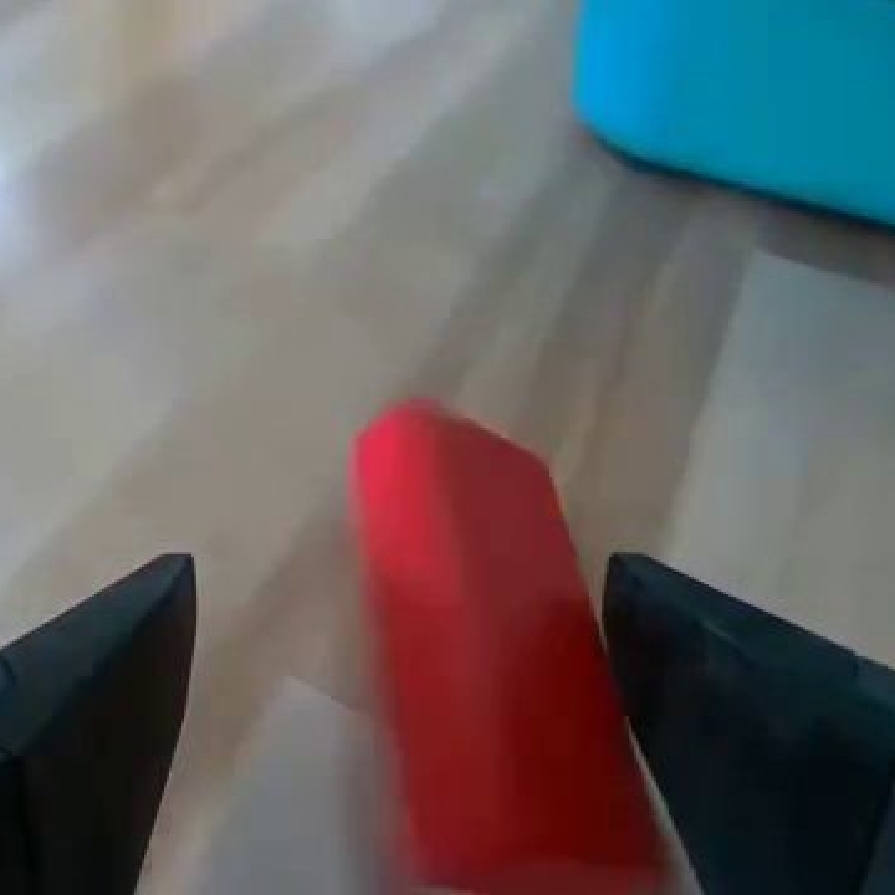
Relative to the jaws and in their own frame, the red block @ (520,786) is 1 cm right, 1 cm down and 3 cm back.
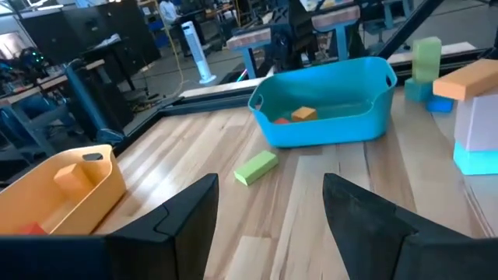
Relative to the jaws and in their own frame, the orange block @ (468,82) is 18 cm right, 3 cm up and 13 cm forward.
